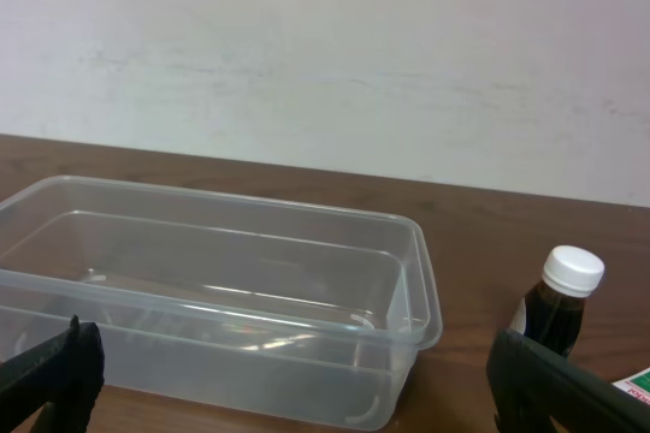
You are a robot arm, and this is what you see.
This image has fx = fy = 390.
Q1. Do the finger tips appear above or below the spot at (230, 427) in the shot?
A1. Above.

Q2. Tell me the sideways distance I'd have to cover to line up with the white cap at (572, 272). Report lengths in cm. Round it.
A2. 17 cm right.

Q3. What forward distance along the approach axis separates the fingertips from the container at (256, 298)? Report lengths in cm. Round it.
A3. 22 cm.

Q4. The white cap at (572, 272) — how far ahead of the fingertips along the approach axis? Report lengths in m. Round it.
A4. 0.13 m.

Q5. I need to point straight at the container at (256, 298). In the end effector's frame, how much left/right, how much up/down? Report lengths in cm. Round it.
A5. 4 cm left, then 15 cm down.

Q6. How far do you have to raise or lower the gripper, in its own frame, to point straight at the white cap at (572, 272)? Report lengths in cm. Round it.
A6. 6 cm down.

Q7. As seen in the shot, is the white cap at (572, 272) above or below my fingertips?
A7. Above.

